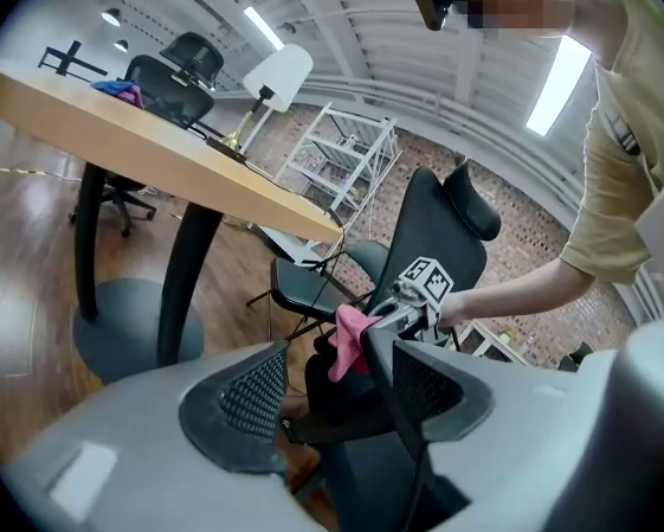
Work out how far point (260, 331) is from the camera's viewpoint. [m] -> About 0.96 metres.
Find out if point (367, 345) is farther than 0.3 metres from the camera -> no
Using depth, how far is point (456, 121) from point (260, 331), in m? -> That's roughly 2.82 metres.
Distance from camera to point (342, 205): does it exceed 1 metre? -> yes
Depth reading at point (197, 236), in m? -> Approximately 0.32 metres.
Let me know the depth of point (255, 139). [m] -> It's roughly 3.19 metres from the lens.
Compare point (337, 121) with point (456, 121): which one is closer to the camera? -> It looks like point (456, 121) is nearer.
